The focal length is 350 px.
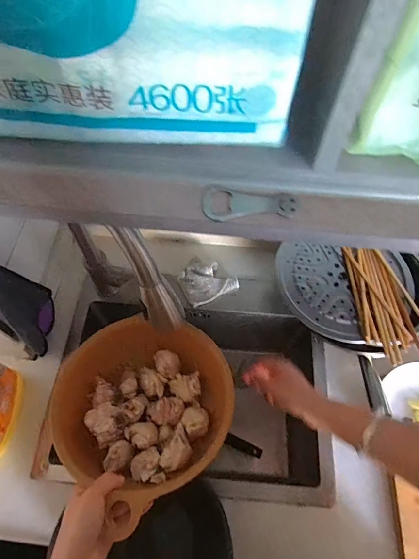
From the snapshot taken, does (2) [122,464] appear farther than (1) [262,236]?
Yes

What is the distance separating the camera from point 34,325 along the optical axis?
0.629 m

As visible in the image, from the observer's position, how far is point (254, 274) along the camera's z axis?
2.543 feet

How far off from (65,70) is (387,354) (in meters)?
0.582

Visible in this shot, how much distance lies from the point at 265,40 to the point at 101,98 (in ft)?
0.376

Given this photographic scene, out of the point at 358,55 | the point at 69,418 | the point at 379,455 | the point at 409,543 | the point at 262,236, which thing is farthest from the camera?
the point at 409,543

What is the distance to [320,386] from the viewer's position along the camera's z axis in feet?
2.189

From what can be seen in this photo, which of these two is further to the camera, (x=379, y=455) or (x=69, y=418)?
(x=69, y=418)

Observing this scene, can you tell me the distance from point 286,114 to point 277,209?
0.226 feet

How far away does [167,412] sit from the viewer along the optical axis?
1.663ft

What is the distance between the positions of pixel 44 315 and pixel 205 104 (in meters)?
0.562

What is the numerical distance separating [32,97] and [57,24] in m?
0.060

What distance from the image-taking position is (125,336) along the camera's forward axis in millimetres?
553

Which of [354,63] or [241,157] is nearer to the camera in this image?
[354,63]

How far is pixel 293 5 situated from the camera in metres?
0.189

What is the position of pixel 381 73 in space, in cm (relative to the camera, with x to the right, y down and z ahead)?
(12.0, -14.3, 24.6)

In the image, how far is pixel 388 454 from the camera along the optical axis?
0.404 meters

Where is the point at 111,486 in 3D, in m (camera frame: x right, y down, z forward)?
(-0.110, 0.233, 0.397)

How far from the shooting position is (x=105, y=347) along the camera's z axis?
53.8cm

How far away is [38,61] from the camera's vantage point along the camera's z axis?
0.743ft

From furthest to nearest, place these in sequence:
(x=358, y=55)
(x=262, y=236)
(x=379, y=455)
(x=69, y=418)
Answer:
1. (x=69, y=418)
2. (x=379, y=455)
3. (x=262, y=236)
4. (x=358, y=55)

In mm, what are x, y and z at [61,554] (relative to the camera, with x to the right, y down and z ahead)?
(-143, 266, 341)

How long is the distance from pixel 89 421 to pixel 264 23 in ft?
1.556
